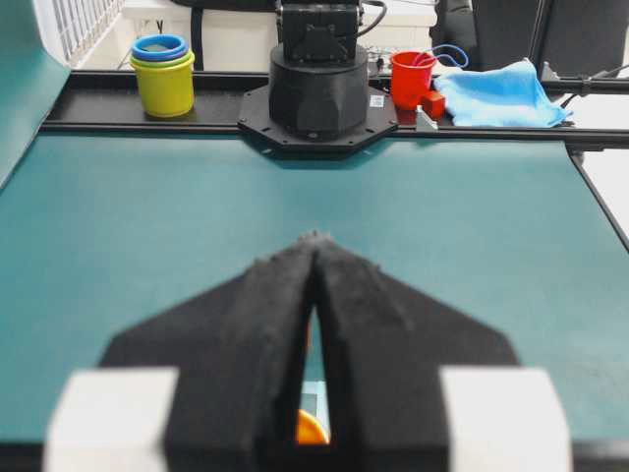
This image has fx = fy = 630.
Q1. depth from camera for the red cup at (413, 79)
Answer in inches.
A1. 36 in

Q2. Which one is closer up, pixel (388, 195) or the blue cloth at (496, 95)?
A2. Pixel (388, 195)

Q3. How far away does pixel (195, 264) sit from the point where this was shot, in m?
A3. 0.61 m

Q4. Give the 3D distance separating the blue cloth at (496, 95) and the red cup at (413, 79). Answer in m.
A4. 0.16 m

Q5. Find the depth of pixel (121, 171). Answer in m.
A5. 0.78 m

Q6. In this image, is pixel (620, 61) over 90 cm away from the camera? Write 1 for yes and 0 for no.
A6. 1

